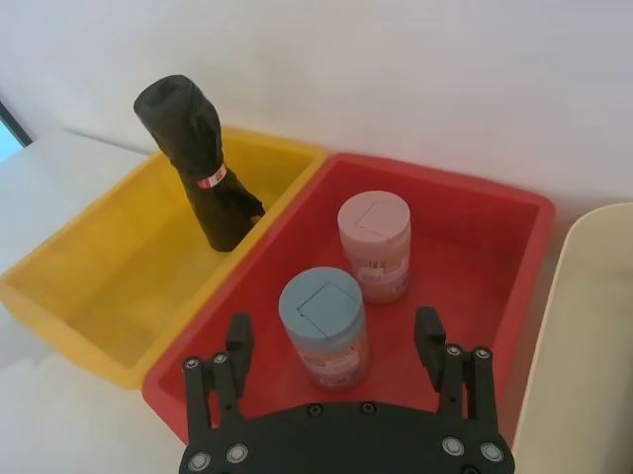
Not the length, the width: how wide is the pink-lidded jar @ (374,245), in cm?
My estimate is 4.6 centimeters.
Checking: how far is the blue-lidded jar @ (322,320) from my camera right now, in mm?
Its depth is about 217 millimeters.
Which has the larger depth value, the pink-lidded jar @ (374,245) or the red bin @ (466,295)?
The red bin is the farther one.
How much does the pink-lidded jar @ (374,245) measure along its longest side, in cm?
8.7 centimeters or so.
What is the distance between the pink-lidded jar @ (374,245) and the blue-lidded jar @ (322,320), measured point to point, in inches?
About 2.6 inches apart.
